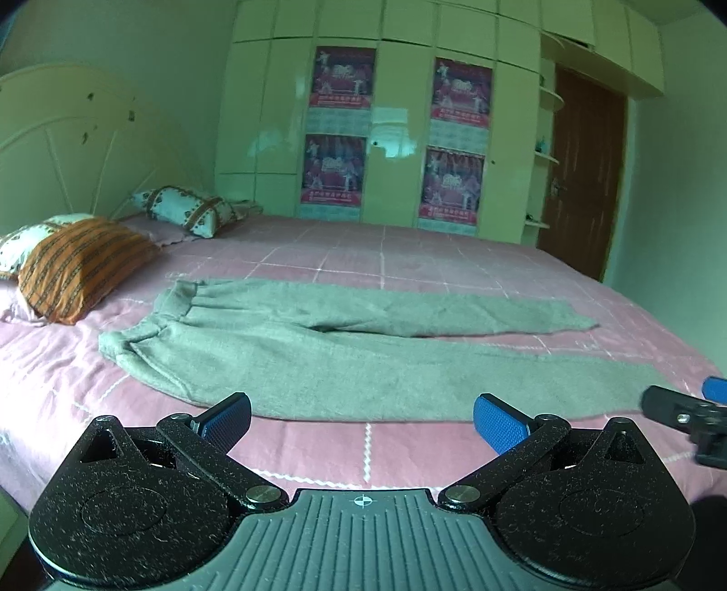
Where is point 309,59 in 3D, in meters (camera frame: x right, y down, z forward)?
(-0.347, -1.653, 1.711)

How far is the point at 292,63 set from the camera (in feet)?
5.641

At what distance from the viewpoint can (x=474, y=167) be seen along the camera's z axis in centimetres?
198.9

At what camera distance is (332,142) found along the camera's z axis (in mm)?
1956

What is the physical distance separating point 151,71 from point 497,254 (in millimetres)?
1746

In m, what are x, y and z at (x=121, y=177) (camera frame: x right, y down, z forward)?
(-0.998, -0.571, 1.055)

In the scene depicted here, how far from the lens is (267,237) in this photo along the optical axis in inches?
43.02

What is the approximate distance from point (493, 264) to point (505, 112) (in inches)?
57.93

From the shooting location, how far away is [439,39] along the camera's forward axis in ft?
5.327

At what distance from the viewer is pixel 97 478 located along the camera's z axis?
2.09 inches

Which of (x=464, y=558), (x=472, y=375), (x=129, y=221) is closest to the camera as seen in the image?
(x=464, y=558)

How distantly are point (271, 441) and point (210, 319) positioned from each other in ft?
0.900

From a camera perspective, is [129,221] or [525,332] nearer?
[525,332]

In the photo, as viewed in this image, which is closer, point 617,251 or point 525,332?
point 525,332

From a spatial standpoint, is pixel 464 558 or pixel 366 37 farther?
pixel 366 37

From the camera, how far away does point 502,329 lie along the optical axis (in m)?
0.602

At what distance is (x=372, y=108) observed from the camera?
1.857 m

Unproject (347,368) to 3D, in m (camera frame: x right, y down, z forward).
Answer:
(-0.020, 0.067, 0.436)

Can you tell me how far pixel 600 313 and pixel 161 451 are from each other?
3.132 ft

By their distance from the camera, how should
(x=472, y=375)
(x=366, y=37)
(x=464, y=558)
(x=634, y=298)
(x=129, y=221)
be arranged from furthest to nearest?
(x=634, y=298), (x=366, y=37), (x=129, y=221), (x=472, y=375), (x=464, y=558)

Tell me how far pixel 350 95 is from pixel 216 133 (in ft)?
3.007

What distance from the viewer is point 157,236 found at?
0.922m

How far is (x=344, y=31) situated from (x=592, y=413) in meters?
2.375
